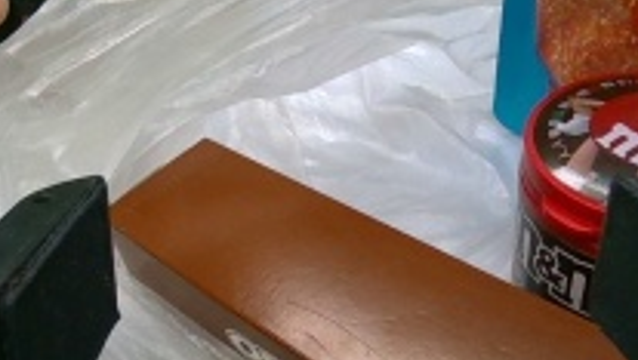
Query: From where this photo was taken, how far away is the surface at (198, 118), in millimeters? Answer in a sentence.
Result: From where the picture was taken, the surface at (198, 118) is about 240 mm away.
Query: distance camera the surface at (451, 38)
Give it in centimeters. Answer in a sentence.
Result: Seen from the camera, the surface at (451, 38) lies at a depth of 28.3 cm.
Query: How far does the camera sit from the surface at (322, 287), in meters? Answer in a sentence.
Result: The surface at (322, 287) appears at a camera distance of 0.175 m.
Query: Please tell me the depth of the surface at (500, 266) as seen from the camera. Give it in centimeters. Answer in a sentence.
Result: The z-distance from the camera to the surface at (500, 266) is 23.7 cm.
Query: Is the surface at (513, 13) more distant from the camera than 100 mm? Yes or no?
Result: yes
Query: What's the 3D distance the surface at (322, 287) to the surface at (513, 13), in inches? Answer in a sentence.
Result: A straight line from the surface at (322, 287) to the surface at (513, 13) would be 5.8 in long.
